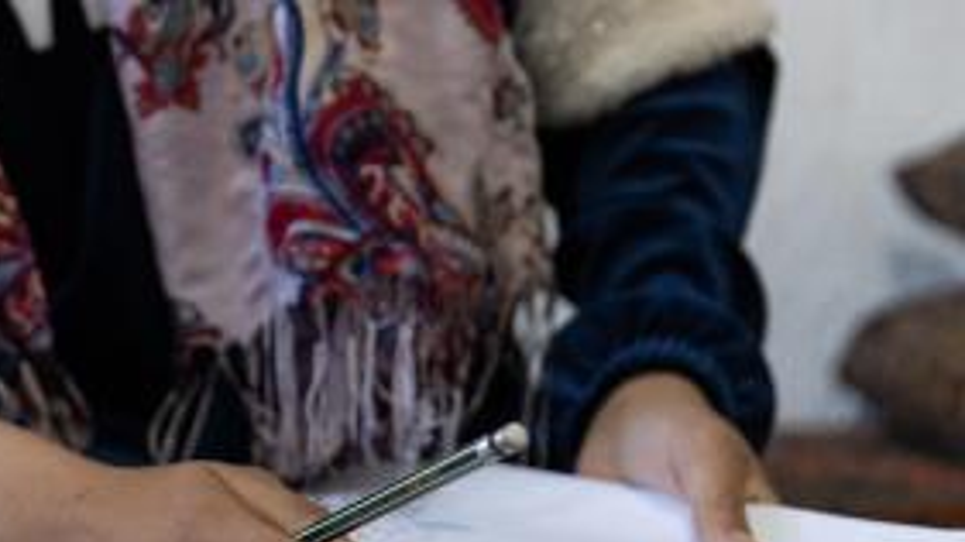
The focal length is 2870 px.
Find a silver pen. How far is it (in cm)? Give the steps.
Location: (417, 485)
Edges: (297, 540), (527, 430)
Size in the image = √((527 − 297)² + (540 − 430)²) = 255 px
Real size ≈ 9.6 cm
Depth = focal length × real size ÷ size in the image = 2870 × 9.6 ÷ 255 = 108.0 cm
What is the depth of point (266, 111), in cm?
136.4
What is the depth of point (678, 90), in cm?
150.4
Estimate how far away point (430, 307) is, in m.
1.37
